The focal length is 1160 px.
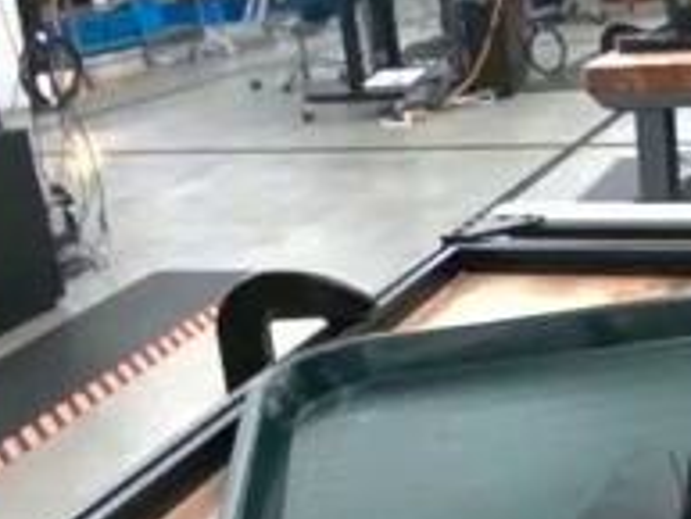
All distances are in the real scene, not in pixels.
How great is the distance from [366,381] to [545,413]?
0.114 m

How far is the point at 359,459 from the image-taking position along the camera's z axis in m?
0.573

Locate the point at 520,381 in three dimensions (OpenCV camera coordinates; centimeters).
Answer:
(9.8, 6.7, 63.3)

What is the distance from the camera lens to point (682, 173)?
1986mm

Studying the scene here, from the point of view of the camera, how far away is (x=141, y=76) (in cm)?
667.3

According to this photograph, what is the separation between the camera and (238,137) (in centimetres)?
595.7

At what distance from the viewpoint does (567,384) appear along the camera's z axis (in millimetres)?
616

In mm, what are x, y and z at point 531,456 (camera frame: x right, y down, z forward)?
(89, 94, 544)

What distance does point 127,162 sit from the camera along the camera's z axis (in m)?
5.760

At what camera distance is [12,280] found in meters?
3.839

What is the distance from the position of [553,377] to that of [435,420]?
0.076 meters

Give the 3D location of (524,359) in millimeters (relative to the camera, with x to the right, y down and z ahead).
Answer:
(104, 57, 658)

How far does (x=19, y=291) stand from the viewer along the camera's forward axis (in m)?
3.849

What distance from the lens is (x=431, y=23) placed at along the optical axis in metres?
6.178
